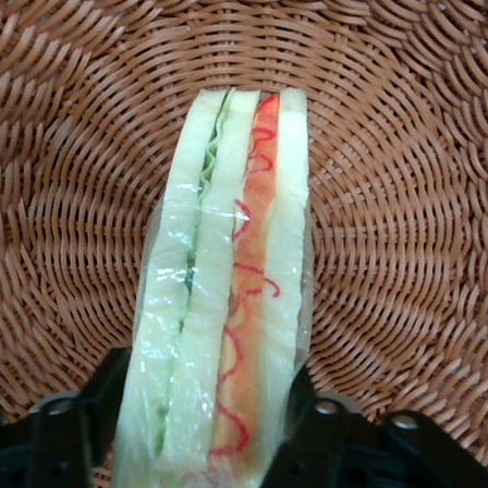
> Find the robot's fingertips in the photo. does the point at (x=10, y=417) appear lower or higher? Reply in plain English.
The point at (x=10, y=417) is lower in the photo.
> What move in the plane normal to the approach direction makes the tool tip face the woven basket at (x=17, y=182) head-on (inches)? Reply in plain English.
3.7 inches to the left and 2.7 inches up, roughly.
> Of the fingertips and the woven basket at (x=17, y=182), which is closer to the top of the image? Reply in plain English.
The woven basket at (x=17, y=182) is nearer the top of the image than the fingertips.
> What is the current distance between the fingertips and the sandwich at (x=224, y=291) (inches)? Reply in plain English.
1.9 inches from the fingertips.
